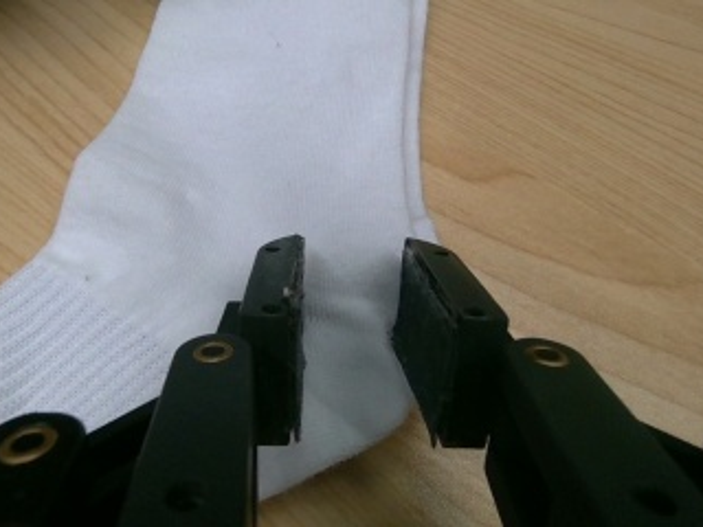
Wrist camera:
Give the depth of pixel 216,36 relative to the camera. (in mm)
156
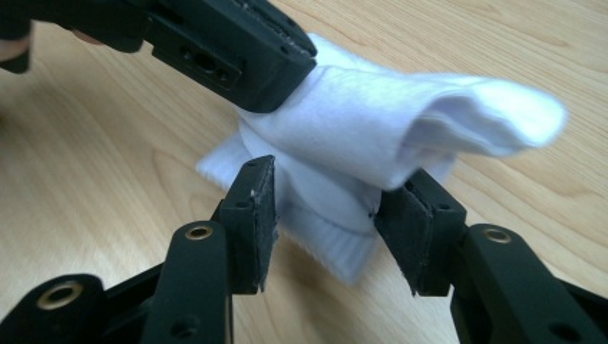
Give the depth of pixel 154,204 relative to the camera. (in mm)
128
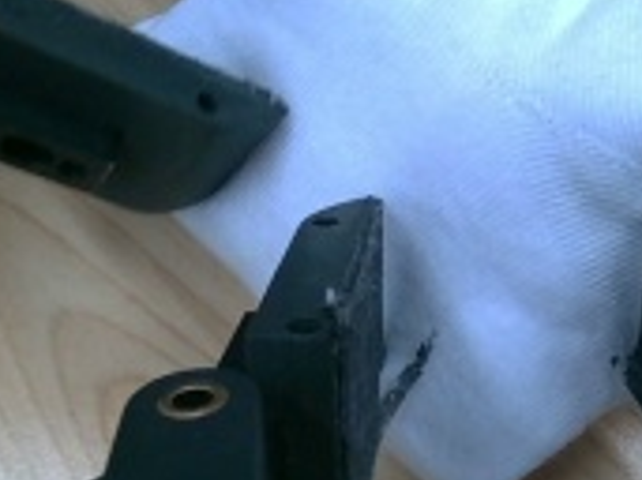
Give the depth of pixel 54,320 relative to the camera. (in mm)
137
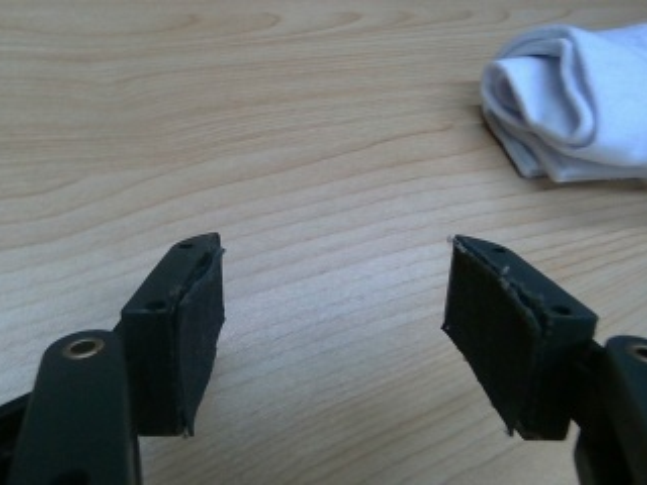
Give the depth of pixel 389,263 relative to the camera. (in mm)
148
